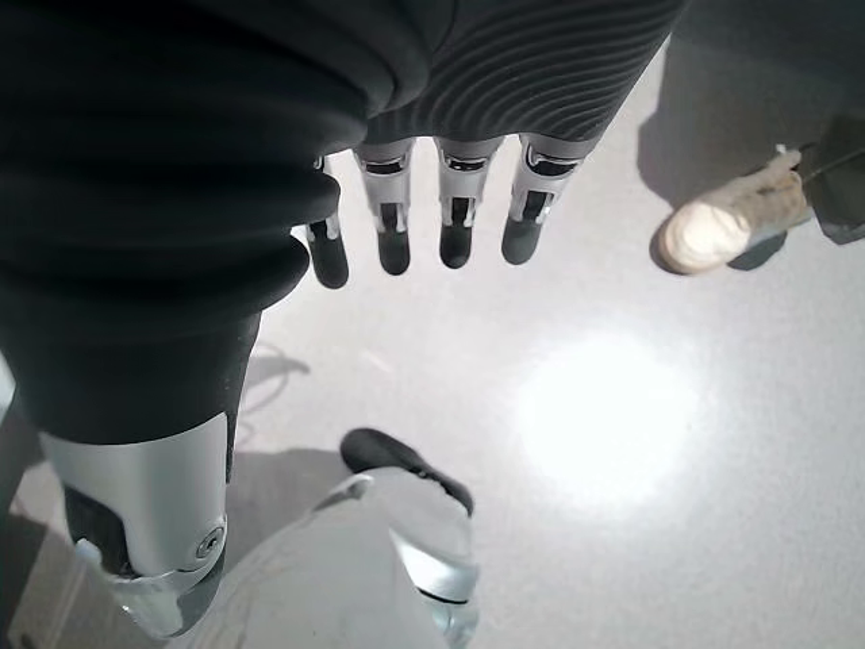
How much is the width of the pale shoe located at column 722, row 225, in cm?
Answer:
It measures about 9.0 cm.
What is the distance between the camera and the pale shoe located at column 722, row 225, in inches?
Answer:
Close to 20.9 in.
